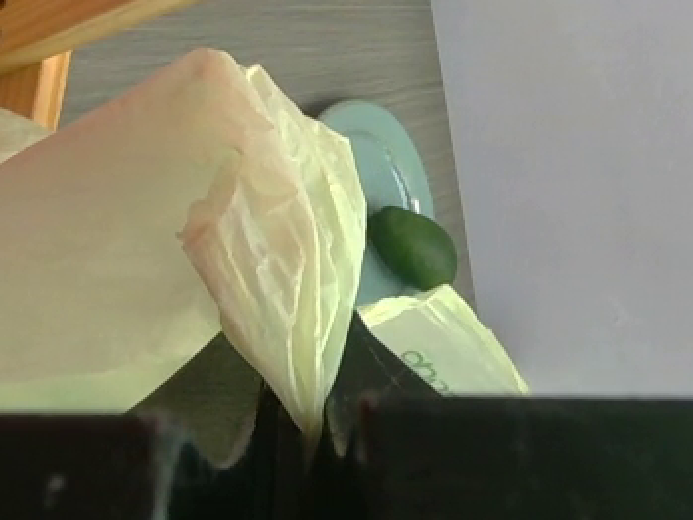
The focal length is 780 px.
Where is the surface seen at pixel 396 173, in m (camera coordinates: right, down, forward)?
(0.046, -0.081, 0.726)

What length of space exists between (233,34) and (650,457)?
0.571m

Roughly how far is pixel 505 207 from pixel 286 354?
78.8 cm

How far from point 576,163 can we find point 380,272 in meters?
0.261

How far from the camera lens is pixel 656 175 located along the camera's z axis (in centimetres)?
77.1

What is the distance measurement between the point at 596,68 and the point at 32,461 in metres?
0.815

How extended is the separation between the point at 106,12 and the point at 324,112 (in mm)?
315

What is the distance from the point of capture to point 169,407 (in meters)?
0.085

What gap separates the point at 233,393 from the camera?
3.49 inches

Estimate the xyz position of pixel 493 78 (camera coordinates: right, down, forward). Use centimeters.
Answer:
(15.9, -19.8, 83.9)

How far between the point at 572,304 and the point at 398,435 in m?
0.849

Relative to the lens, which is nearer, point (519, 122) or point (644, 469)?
point (644, 469)

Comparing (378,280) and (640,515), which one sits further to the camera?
(378,280)

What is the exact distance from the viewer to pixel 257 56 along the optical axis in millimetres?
589

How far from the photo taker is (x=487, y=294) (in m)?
0.902

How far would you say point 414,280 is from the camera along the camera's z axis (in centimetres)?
69.9

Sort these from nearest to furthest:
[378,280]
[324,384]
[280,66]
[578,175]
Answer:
[324,384]
[280,66]
[378,280]
[578,175]

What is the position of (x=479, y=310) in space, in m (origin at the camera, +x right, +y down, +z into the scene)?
(0.152, 0.056, 0.912)

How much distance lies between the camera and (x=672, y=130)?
0.753 meters

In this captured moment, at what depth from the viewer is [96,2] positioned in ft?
1.102

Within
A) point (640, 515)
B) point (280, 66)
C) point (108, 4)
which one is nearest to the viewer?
point (640, 515)

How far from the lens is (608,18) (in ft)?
2.495

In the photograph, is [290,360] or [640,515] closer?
[640,515]
